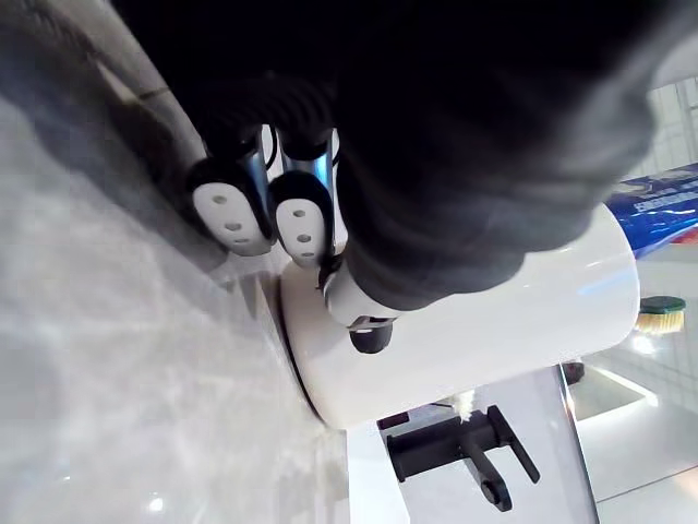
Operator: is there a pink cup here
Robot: No
Operator: how far away is the spot at (235, 367) from the camera in this shot
Robot: 8.3 cm
Operator: Please report the distance between the lens and the cup located at (491, 328).
Robot: 11.9 cm
Operator: What's the 3D distance the spot at (440, 314) to the spot at (429, 391)?
Robot: 3.5 cm
